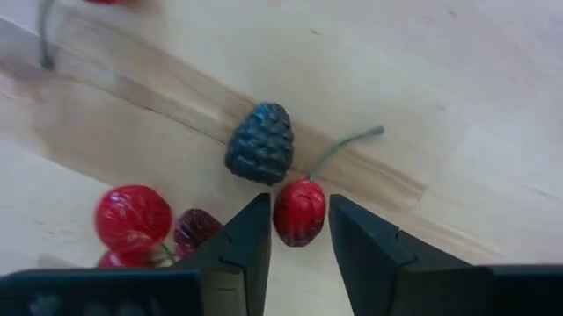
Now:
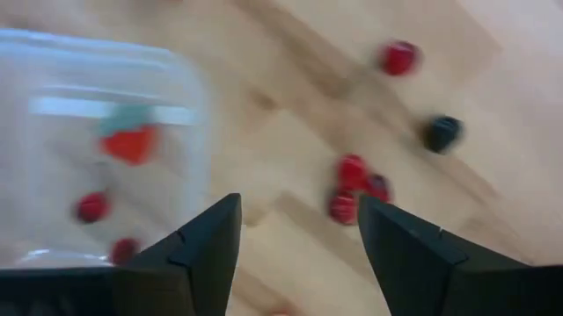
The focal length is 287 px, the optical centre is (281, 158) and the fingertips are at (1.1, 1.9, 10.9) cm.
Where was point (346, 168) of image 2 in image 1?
[104, 216]
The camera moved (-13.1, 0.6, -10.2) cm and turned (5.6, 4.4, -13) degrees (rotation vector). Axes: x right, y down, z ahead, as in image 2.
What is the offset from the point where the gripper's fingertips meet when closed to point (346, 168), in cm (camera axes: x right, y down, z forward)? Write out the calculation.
Match in image 1: (104, 216)
Lens distortion: small
Without the rotation = (104, 216) rotated by (-5.6, -4.4, 13) degrees = (56, 202)
Parallax in x = 56 - 346 = -290 px
Pixels from centre = 56 - 281 = -225 px
Depth = (focal length * move right - pixels from centre * move ahead) / parallax = (287 * (-13.1) - (-225) * (-10.2)) / (-290) = (-3759.7 - 2295) / (-290) = -6054.7 / (-290) = 20.9 cm
Right of the camera = (x - centre x) * depth / focal length = (346 - 281) * 20.9 / 287 = 4.7 cm
Down from the camera = (y - centre y) * depth / focal length = (168 - 158) * 20.9 / 287 = 0.7 cm
From the fingertips = (right, down, depth) - fingertips = (4.7, 0.7, 20.9) - (1.1, 1.9, 10.9) = (3.6, -1.2, 10.0) cm
Is that point where the fingertips would close? no
